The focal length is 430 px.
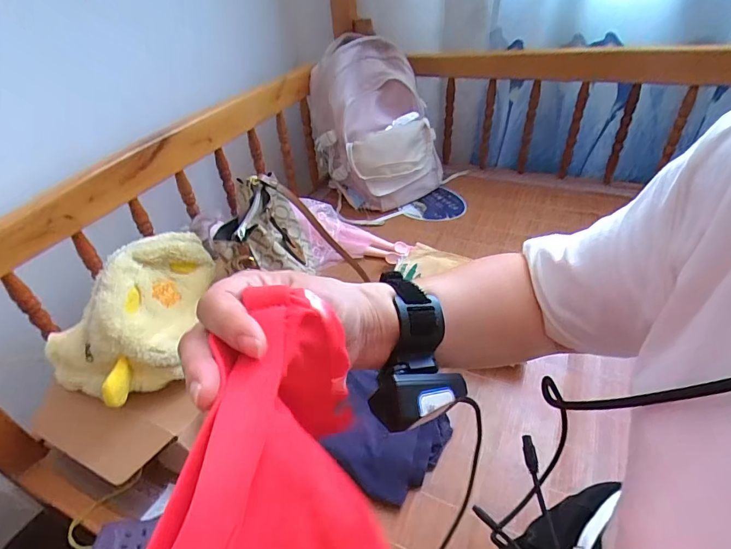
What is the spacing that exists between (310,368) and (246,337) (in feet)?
0.165

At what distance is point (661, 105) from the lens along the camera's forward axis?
1.098m

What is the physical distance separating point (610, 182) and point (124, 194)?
117.5cm

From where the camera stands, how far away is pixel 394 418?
27.7cm

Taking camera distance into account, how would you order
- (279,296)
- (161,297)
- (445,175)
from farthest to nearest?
(445,175), (161,297), (279,296)

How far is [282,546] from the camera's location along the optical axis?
187 millimetres

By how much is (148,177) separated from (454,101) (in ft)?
2.916

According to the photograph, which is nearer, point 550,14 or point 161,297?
point 161,297

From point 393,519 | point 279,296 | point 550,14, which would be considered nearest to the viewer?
point 279,296

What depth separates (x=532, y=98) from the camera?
1.134 metres

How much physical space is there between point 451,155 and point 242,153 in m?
0.696

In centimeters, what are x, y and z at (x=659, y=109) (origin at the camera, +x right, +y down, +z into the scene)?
(75.0, -42.1, 110.1)

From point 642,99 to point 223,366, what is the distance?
122.9cm

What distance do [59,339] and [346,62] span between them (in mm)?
884

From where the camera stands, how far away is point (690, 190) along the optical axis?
0.220 meters

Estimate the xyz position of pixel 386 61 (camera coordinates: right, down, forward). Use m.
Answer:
(0.052, -0.531, 1.075)

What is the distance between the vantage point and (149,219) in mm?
770

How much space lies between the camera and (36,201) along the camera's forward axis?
59.6cm

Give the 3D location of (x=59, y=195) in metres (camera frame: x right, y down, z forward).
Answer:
(-0.433, -0.112, 0.611)

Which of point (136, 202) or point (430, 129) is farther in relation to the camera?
point (430, 129)

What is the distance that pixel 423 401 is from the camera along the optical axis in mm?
281

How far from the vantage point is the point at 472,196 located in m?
1.153

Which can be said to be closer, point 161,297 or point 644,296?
point 644,296
